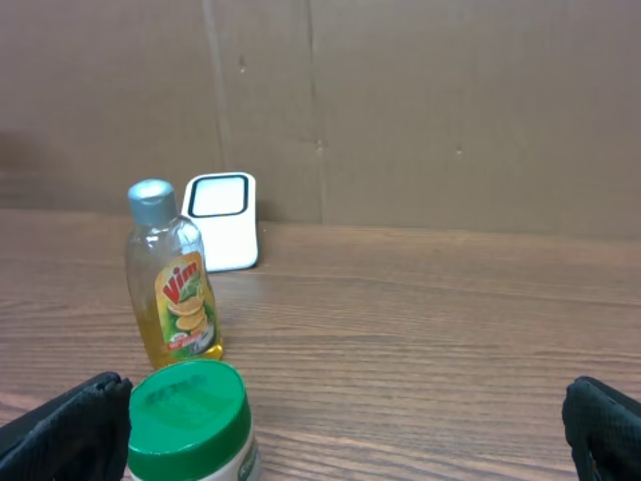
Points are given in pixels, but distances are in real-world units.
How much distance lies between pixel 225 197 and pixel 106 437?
0.487m

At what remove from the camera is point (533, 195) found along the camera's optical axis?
1.838 ft

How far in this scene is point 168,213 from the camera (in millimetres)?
332

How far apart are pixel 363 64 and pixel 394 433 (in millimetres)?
440

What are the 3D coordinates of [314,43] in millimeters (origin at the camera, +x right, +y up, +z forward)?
(-6, 255, 559)

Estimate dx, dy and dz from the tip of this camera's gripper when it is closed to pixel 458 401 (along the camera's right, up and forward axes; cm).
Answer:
(9.9, -9.0, 23.2)

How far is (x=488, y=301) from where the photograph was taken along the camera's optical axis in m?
0.445

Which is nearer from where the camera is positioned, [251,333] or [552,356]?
[552,356]

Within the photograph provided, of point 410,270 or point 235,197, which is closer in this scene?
point 410,270

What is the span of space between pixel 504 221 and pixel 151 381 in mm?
495

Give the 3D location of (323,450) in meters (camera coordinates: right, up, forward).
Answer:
(0.003, -0.145, 0.299)

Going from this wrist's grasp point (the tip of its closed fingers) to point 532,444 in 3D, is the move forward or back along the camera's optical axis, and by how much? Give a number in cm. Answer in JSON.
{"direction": "forward", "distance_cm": 19.2}

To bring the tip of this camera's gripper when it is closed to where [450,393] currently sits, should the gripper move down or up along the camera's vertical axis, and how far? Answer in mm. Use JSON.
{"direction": "down", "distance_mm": 87}

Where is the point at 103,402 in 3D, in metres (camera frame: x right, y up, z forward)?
(-0.043, -0.032, 0.090)

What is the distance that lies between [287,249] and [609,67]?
45.3 centimetres

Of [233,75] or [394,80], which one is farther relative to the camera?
[233,75]

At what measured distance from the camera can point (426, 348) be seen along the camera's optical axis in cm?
38.6

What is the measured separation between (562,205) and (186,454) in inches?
21.24

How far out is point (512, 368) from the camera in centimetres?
35.4

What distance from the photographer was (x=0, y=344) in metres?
0.441

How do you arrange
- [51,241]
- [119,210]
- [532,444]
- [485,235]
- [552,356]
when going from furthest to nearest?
[119,210] → [51,241] → [485,235] → [552,356] → [532,444]

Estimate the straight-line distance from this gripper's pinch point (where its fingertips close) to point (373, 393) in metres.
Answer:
0.265

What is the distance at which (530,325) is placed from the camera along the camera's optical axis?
40.2cm

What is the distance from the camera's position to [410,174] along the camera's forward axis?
596 millimetres

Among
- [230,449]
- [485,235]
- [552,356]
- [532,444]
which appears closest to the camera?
[230,449]

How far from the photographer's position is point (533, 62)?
49.7 cm

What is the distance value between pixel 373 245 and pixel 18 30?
61.1 centimetres
